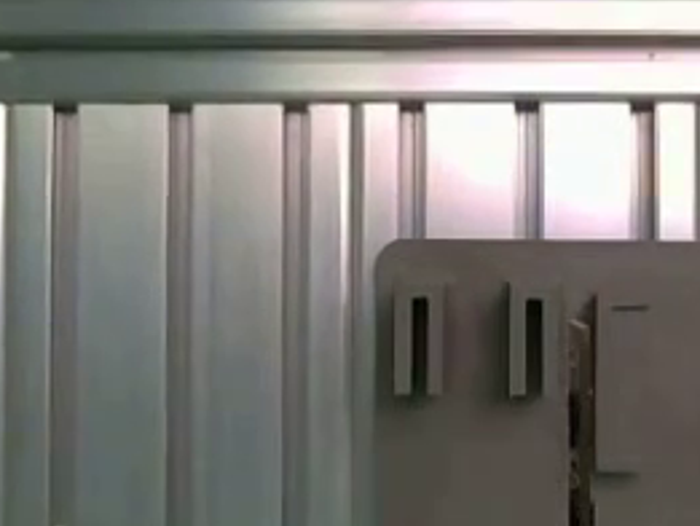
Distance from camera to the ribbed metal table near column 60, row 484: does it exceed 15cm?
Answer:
Yes
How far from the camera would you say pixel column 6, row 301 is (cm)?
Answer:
38.0cm
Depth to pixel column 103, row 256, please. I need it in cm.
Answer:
37.6cm
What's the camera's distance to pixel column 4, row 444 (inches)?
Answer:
14.9in
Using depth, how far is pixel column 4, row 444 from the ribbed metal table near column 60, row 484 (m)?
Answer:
0.023m
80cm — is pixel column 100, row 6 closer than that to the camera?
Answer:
Yes
